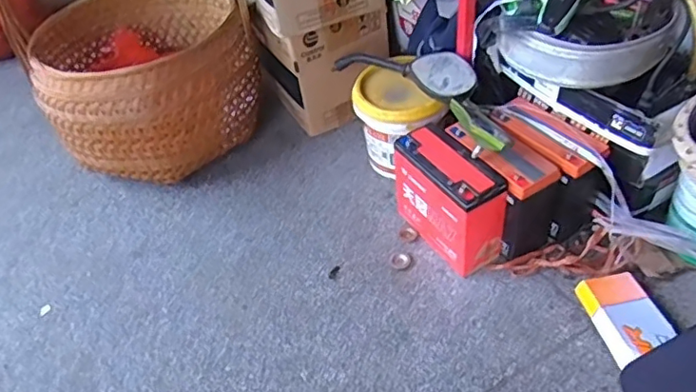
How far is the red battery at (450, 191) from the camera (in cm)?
90.6
